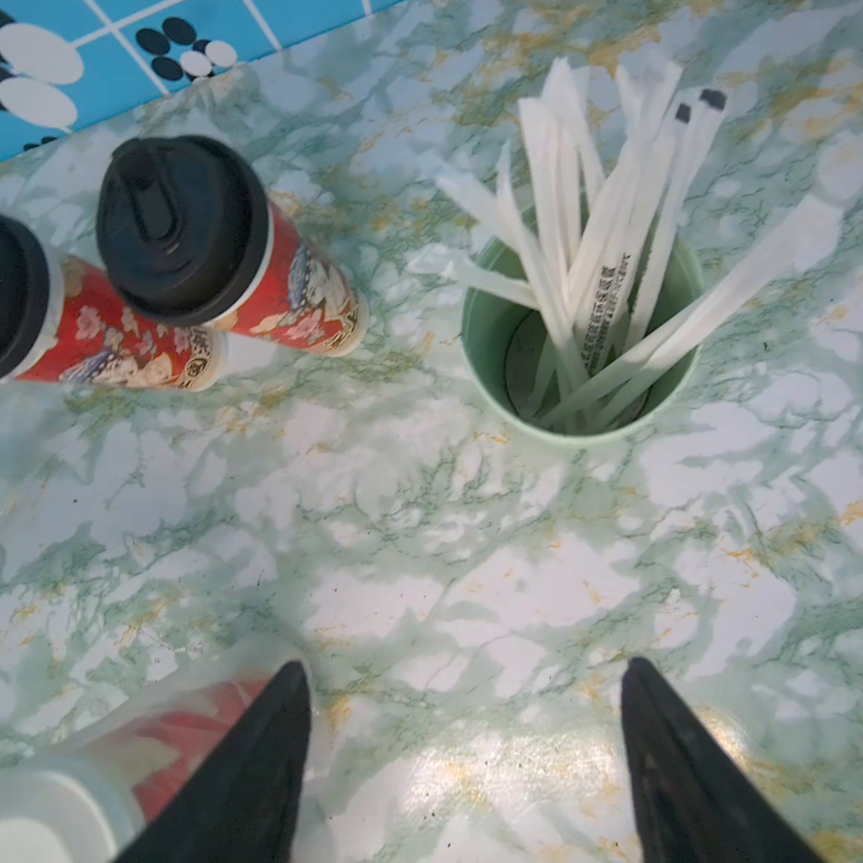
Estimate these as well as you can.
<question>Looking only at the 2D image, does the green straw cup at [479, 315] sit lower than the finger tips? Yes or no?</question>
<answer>No</answer>
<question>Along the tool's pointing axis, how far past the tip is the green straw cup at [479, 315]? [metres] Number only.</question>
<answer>0.179</answer>
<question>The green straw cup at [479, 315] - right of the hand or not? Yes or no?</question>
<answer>Yes</answer>
